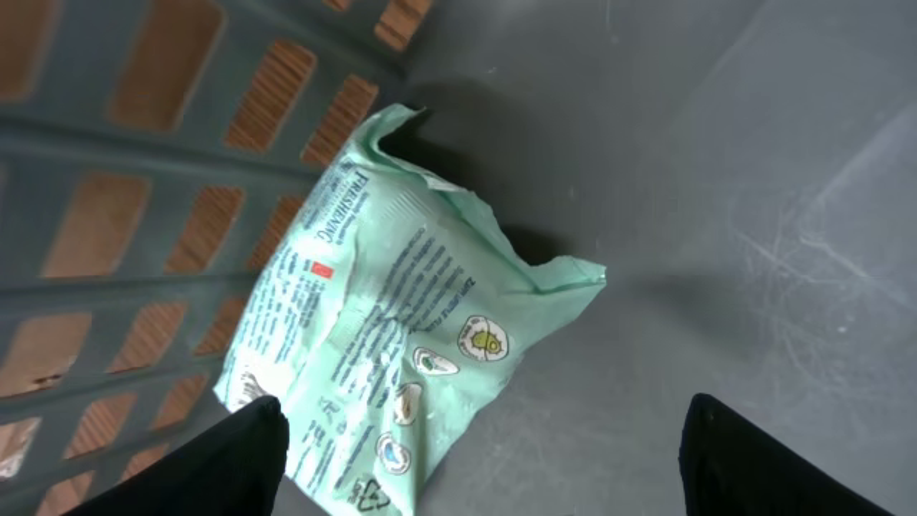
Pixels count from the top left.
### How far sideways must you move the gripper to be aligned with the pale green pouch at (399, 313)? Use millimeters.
left 14 mm

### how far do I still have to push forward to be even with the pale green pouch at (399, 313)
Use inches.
1.1 in

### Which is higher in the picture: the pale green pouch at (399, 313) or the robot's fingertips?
the pale green pouch at (399, 313)

